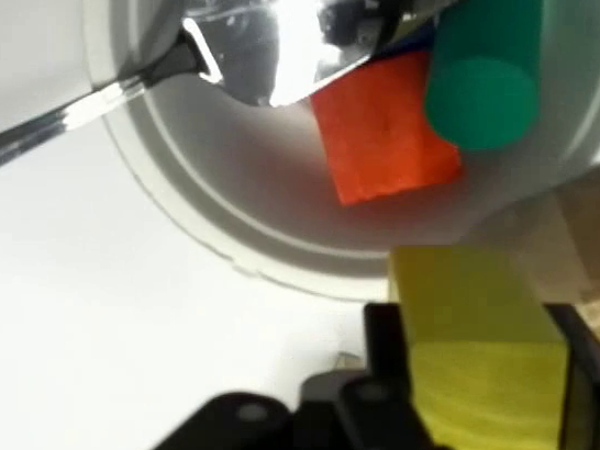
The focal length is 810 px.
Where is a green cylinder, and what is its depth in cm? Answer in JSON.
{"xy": [484, 71], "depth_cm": 20.3}
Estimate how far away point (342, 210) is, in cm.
26.1
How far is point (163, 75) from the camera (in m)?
0.228
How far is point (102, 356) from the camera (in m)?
0.352
